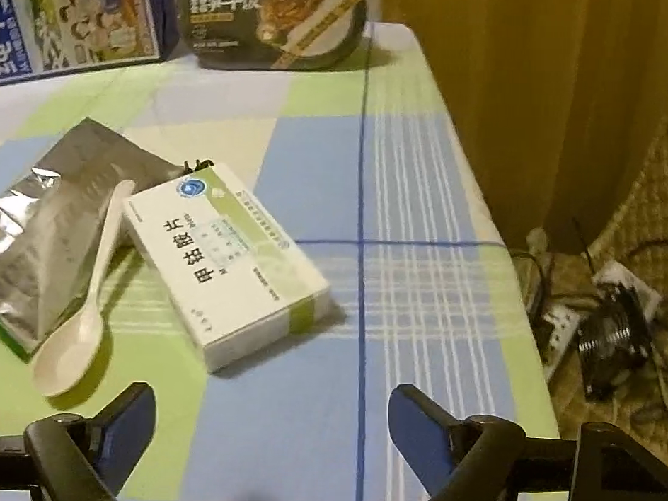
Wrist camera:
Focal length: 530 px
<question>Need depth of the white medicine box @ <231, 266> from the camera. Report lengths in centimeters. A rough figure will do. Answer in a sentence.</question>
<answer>The camera is separated from the white medicine box @ <231, 266> by 27 cm.</answer>
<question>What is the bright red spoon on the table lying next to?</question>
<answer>The spoon is off-white, not red.</answer>
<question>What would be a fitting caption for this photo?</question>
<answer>A gripper reaches over a checked tablecloth holding a medicine box, a spoon and a foil packet.</answer>
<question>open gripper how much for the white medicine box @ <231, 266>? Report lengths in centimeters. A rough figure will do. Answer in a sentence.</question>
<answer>The estimated width of the white medicine box @ <231, 266> is 7 cm.</answer>
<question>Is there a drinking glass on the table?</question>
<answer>No, there is no drinking glass in view on the table.</answer>
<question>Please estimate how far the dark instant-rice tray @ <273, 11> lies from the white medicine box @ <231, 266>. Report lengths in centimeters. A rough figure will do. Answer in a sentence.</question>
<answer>The direct distance between the dark instant-rice tray @ <273, 11> and the white medicine box @ <231, 266> works out to 36 cm.</answer>
